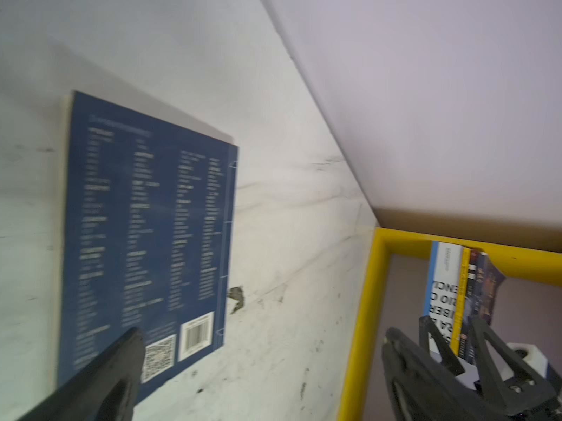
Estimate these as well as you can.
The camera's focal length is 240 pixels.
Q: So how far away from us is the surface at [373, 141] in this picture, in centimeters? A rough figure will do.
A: ~45 cm
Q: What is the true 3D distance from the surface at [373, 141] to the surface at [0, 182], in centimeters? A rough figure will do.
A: ~48 cm
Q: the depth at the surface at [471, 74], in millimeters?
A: ~293 mm
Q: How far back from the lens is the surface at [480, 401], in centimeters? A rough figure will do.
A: ~7 cm
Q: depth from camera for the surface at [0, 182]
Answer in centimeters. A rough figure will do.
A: ~11 cm
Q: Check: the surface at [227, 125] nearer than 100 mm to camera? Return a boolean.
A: false
